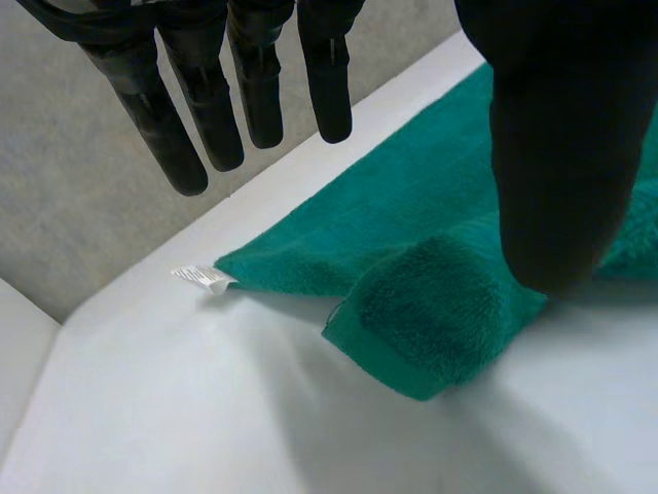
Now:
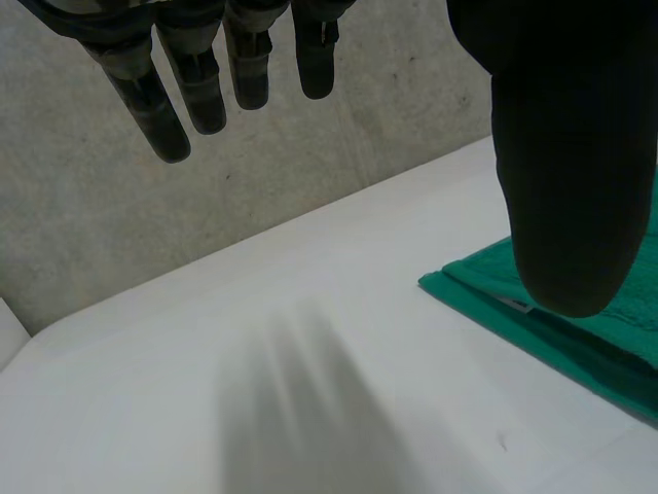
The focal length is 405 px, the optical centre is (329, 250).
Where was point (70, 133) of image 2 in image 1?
[39, 118]
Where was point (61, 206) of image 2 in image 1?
[51, 194]
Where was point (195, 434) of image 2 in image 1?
[250, 351]
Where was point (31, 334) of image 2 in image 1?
[60, 323]
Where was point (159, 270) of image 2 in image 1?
[163, 236]
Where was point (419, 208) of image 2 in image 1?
[400, 120]
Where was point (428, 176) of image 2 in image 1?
[400, 89]
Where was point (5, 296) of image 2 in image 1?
[25, 292]
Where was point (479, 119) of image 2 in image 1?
[440, 22]
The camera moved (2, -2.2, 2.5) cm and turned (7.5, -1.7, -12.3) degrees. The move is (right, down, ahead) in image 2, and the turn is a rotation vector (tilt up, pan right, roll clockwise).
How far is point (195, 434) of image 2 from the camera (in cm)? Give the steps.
In image 1: (250, 351)
Lens distortion: small
Without the rotation = (250, 351) rotated by (-7.5, 1.7, 12.3) degrees = (233, 389)
Disparity in y = 389 − 434 = -45 px
Pixels from centre = 389 − 250 = 139 px
Depth = (focal length × move down − pixels from centre × move ahead) ÷ disparity = (405 × (-2.2) − 139 × 2.5) ÷ (-45) = (-891 − 347.5) ÷ (-45) = -1238.5 ÷ (-45) = 27.5 cm
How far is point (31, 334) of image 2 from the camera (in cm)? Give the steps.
In image 1: (60, 323)
Lens distortion: small
Without the rotation = (60, 323) rotated by (-7.5, 1.7, 12.3) degrees = (56, 318)
Disparity in x = 56 − 31 = 25 px
Pixels from centre = 56 − 329 = -273 px
Depth = (focal length × move right − pixels from centre × move ahead) ÷ disparity = (405 × 2 − (-273) × 2.5) ÷ 25 = (810 − (-682.5)) ÷ 25 = 1492.5 ÷ 25 = 59.7 cm
